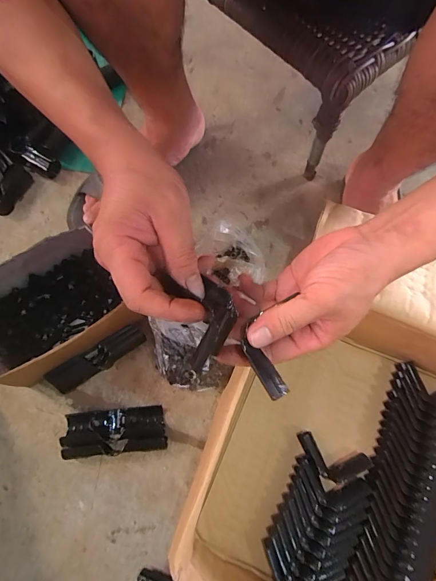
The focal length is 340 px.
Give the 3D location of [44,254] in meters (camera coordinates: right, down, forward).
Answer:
(-0.243, -0.051, 0.477)

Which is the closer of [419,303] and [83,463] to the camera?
[419,303]

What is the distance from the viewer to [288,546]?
0.396 metres

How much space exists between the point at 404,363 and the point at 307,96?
0.502 m

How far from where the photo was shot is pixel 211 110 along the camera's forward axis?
0.629 meters

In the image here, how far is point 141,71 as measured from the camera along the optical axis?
381 millimetres

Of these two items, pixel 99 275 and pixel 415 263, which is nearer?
pixel 415 263

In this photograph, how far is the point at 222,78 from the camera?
0.661 m

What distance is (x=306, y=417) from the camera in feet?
1.510

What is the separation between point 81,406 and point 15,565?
203 millimetres

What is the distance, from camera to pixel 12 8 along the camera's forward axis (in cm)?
25.3

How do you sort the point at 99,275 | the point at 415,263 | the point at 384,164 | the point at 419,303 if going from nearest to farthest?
the point at 415,263 → the point at 419,303 → the point at 384,164 → the point at 99,275

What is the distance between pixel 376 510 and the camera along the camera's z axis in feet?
1.325

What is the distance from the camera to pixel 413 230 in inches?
10.28

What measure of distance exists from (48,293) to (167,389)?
224 millimetres

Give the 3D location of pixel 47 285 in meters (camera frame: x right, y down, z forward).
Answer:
(-0.256, -0.008, 0.511)

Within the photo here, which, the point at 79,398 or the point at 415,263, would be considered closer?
the point at 415,263

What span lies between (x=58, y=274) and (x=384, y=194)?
481 mm

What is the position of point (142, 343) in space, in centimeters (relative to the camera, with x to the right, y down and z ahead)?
(-10.9, 7.8, 49.6)

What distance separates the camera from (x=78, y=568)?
1.407 feet

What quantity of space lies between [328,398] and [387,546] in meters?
0.171

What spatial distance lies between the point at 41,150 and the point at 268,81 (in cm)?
43.8

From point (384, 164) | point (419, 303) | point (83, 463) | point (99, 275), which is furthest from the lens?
point (99, 275)
